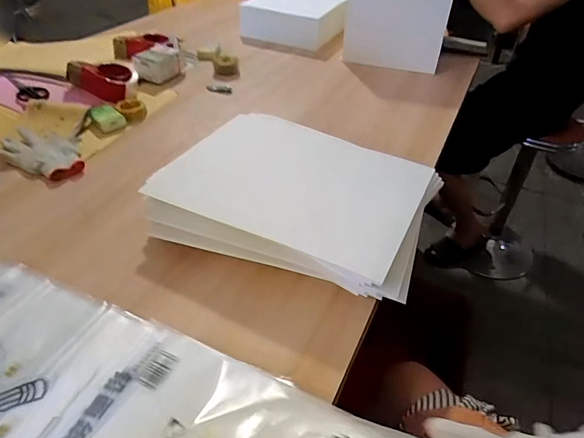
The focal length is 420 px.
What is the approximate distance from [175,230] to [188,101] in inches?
22.52

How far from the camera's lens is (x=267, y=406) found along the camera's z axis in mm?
460

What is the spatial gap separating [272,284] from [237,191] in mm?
231

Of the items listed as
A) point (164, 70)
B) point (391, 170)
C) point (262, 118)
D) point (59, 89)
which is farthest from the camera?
point (164, 70)

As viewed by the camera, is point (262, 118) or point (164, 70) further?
point (164, 70)

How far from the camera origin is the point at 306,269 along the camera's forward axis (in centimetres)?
60.6

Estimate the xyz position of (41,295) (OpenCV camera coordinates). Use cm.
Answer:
(-36.0, 11.0, 64.1)

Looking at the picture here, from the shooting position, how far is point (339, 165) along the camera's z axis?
30.97 inches

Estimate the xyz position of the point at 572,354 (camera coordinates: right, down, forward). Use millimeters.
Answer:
(1093, 527, 1554)

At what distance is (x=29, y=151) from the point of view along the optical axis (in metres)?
0.920

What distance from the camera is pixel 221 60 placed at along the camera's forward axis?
127.5cm

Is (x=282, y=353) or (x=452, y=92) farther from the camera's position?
(x=452, y=92)

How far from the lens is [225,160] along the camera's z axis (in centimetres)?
77.1

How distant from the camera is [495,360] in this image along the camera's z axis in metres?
1.576

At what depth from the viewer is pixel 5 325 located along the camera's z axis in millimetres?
603

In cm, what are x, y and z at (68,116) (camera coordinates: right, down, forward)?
(-51.7, -23.9, 101.3)

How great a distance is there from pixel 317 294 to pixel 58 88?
2.993 ft

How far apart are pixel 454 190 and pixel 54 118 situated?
4.859 feet

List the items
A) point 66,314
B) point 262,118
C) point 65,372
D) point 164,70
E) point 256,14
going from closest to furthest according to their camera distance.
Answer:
point 65,372 < point 66,314 < point 262,118 < point 164,70 < point 256,14

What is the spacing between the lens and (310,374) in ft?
1.778

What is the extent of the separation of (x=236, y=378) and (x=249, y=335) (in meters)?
0.091

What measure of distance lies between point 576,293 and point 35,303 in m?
1.938

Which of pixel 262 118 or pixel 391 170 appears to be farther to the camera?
pixel 262 118
